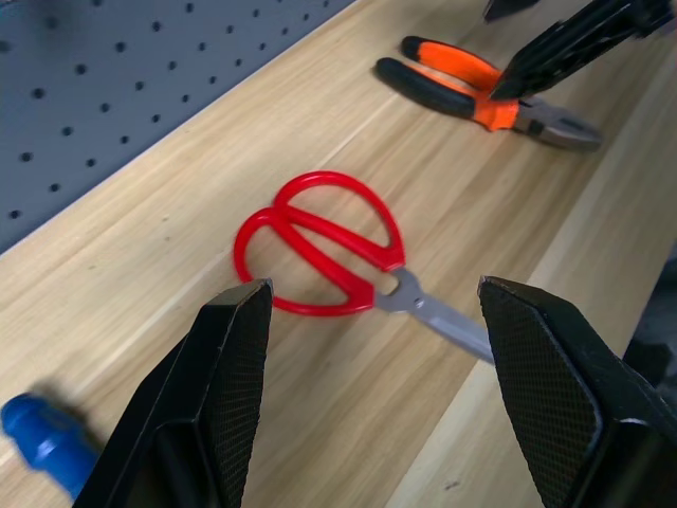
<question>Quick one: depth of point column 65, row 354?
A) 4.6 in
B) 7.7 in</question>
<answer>B</answer>
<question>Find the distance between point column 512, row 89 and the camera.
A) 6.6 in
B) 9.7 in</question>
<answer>B</answer>
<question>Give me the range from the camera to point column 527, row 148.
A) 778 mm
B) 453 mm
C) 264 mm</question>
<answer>C</answer>
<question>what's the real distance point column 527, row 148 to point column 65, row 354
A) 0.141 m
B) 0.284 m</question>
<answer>B</answer>
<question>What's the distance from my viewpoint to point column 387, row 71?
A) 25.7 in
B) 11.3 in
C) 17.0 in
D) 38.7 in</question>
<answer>B</answer>
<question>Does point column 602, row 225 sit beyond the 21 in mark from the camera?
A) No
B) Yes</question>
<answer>A</answer>
